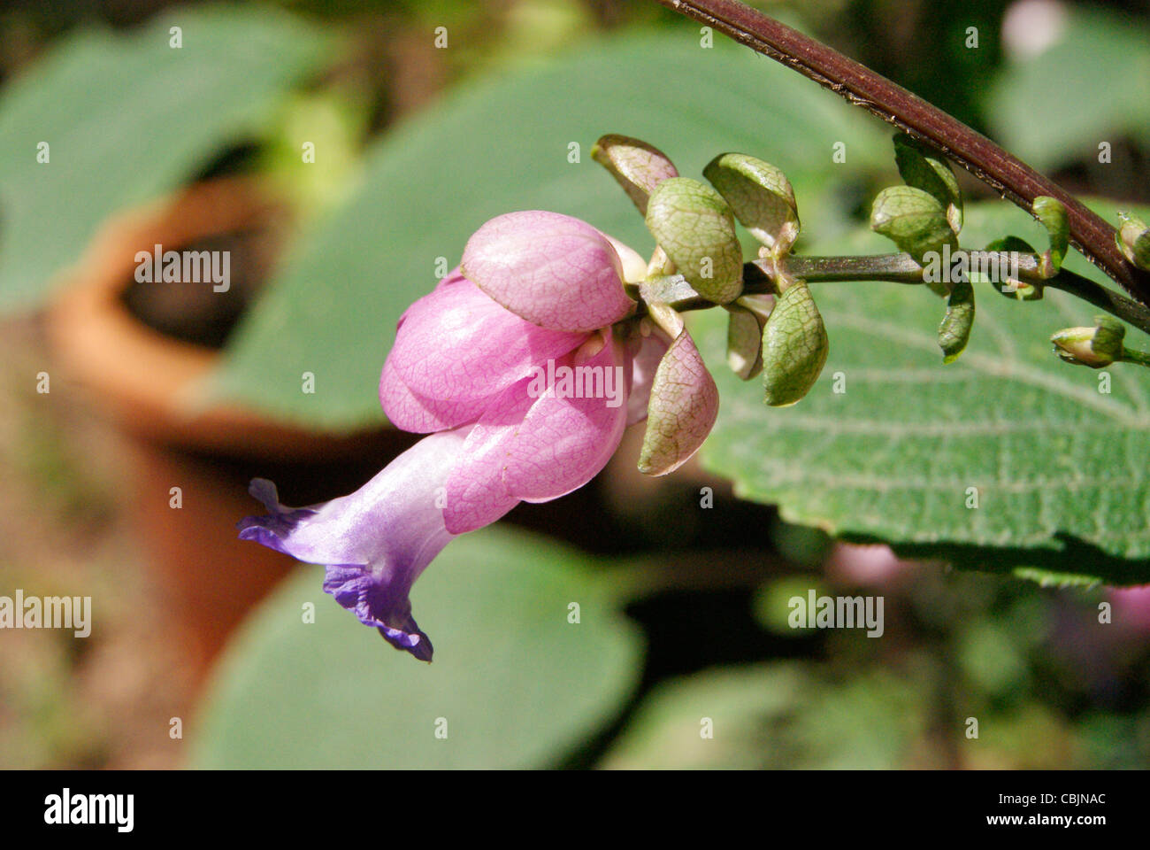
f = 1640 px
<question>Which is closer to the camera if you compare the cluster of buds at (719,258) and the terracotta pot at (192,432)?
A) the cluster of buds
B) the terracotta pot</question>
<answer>A</answer>
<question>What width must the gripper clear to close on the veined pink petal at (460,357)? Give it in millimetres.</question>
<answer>12 millimetres</answer>
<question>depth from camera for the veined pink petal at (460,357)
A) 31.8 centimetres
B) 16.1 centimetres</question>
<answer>B</answer>
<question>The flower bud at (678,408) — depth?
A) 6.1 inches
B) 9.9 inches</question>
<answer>A</answer>
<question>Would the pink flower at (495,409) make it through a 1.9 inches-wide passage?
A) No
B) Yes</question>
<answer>B</answer>
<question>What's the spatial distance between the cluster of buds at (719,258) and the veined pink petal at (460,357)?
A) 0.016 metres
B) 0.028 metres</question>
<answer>B</answer>
